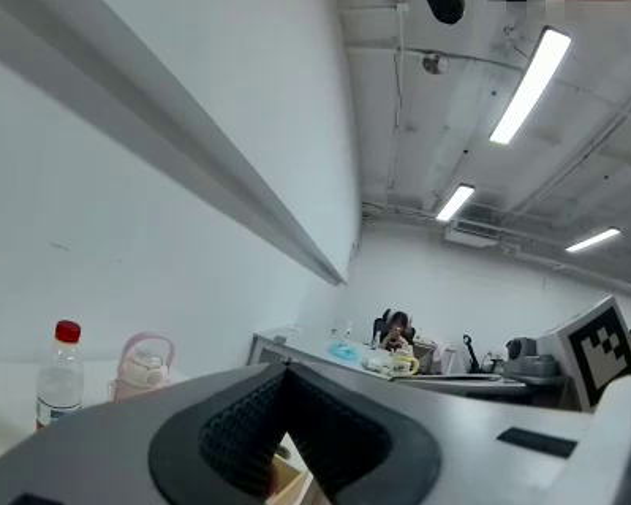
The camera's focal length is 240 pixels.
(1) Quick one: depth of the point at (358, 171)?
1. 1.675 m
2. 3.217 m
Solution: 2
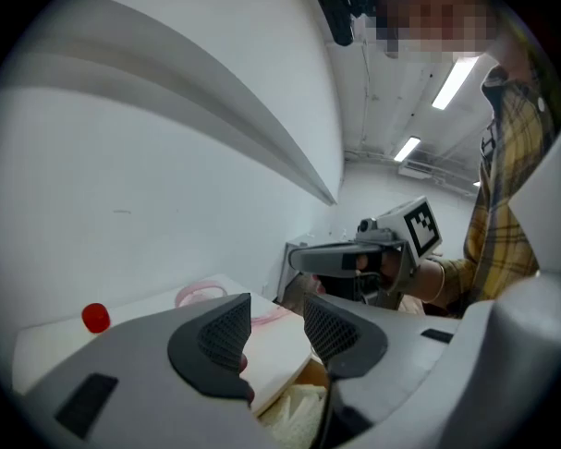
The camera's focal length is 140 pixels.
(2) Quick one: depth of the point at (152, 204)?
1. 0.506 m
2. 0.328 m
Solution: 2
